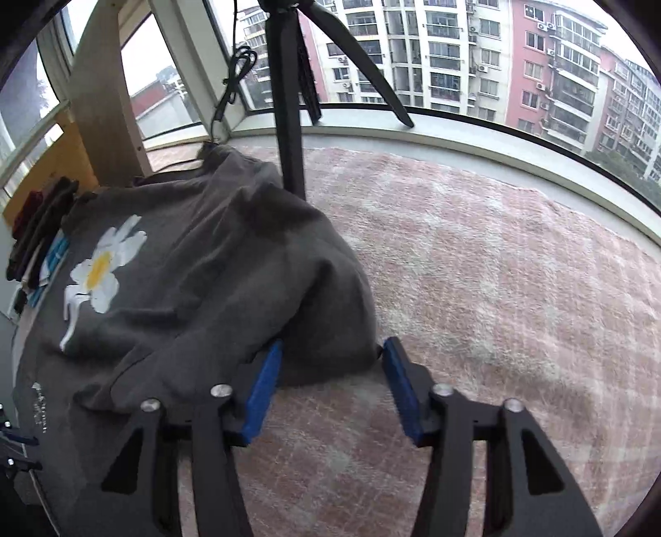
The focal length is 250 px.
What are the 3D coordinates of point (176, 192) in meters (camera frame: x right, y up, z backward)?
(-0.185, 0.100, -0.255)

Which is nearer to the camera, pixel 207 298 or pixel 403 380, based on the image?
pixel 403 380

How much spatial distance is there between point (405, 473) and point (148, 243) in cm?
30.0

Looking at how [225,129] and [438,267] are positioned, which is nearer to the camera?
[438,267]

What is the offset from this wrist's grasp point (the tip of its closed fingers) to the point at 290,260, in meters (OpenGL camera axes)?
(-0.022, 0.044, -0.003)

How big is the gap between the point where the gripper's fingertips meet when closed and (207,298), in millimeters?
89

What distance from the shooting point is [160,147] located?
44.5cm

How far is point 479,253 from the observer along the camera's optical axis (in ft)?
0.492

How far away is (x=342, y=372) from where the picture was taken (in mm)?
127

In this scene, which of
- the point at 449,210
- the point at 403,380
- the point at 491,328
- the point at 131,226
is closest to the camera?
the point at 403,380

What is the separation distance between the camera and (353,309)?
12.4cm

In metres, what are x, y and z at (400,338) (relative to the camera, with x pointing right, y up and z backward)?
(0.039, -0.035, -0.134)

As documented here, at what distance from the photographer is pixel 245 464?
4.20 inches

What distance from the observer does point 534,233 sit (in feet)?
0.480

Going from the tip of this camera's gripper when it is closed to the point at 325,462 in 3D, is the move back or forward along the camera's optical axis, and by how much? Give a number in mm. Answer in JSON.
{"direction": "back", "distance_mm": 26}

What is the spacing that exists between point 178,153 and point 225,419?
49.9 cm

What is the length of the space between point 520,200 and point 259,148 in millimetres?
305

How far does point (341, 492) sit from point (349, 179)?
0.231 metres

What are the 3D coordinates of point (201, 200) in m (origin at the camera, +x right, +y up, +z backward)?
(-0.130, 0.075, -0.226)

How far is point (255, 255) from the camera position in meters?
0.151

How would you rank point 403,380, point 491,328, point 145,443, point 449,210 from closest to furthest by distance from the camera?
point 145,443 < point 403,380 < point 491,328 < point 449,210

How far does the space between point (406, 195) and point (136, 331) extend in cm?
24.0

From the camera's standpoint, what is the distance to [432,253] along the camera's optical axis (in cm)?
15.9

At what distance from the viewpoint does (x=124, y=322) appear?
15.4 cm

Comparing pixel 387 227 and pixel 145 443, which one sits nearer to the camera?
pixel 145 443

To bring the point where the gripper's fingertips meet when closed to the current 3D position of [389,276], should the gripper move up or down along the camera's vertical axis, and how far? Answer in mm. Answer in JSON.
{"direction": "up", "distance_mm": 36}

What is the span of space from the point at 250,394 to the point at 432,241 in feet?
0.476
